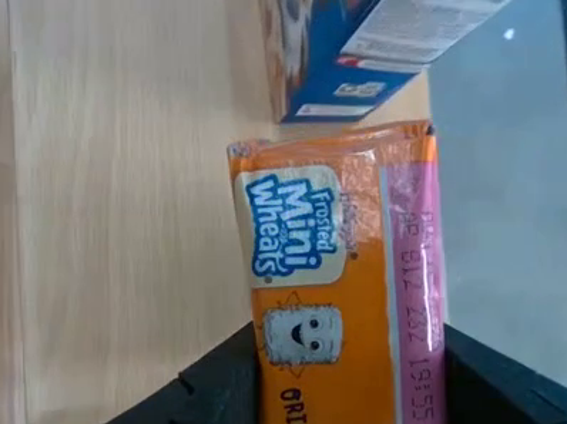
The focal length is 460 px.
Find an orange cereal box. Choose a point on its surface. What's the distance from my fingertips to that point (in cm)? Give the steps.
Where the fingertips would meet: at (349, 335), depth: about 10.9 cm
Orange cereal box: at (335, 194), depth: about 8.3 cm
Forward = object depth - fingertip depth = 8.3 - 10.9 = -2.6 cm
Right of the fingertips: about -0.5 cm
Down from the fingertips: about -3.0 cm
Total distance = sqrt(forward^2 + right^2 + down^2) = sqrt((-2.6)^2 + (-0.5)^2 + (-3.0)^2) = 4.0 cm
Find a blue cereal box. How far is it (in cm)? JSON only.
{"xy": [348, 47], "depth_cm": 14.6}
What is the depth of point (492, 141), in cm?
149.7
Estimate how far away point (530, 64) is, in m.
1.569
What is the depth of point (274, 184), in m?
0.083
